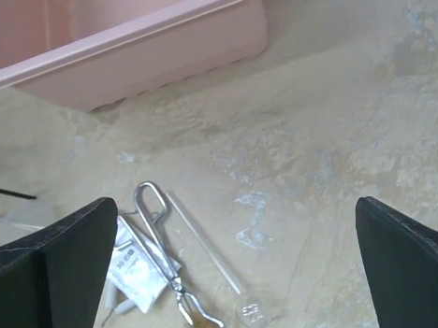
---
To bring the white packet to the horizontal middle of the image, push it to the right.
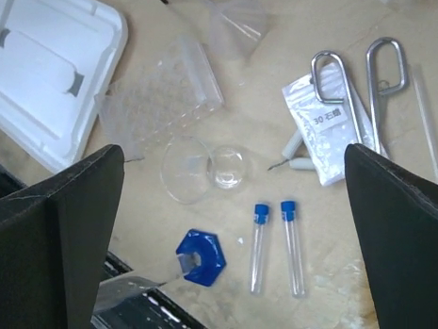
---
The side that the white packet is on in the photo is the right.
